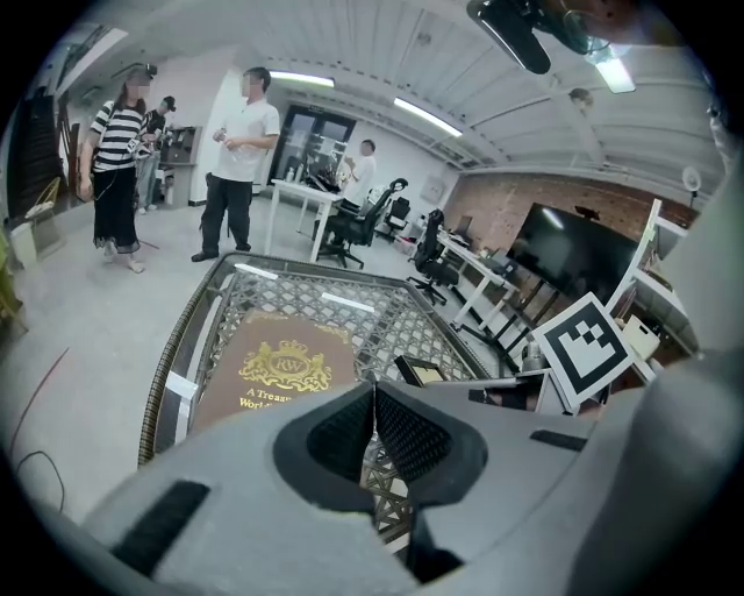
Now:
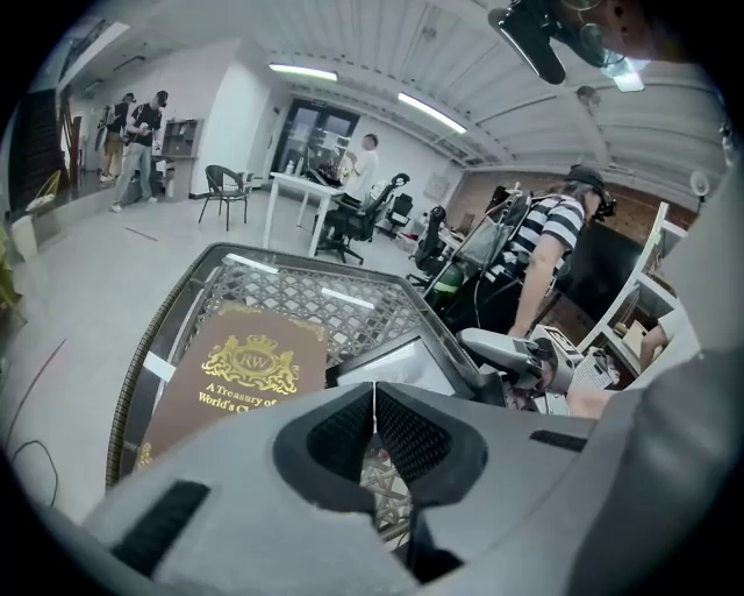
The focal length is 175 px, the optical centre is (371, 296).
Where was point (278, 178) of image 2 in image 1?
[279, 185]
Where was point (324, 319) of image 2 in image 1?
[341, 324]
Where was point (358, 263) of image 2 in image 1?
[359, 267]
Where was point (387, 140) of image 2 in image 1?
[384, 144]
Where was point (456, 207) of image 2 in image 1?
[453, 210]
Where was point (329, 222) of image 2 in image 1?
[329, 228]
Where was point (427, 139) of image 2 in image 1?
[423, 142]
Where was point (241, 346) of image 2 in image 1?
[274, 351]
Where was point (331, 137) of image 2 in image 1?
[328, 143]
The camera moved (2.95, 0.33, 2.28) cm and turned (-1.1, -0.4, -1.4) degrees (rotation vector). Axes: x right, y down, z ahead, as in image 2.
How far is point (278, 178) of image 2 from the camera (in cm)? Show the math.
In image 1: (279, 185)
Lens distortion: too large to triangulate
Depth ≈ 125.2 cm
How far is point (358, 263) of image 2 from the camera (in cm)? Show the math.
In image 1: (359, 267)
Lens distortion: small
With the camera's turn undone = (359, 267) rotated by (1.1, 0.4, 1.4) degrees = (361, 263)
Shift in x = 361 - 358 = 3 px, too small to triangulate
Depth ≈ 227.5 cm
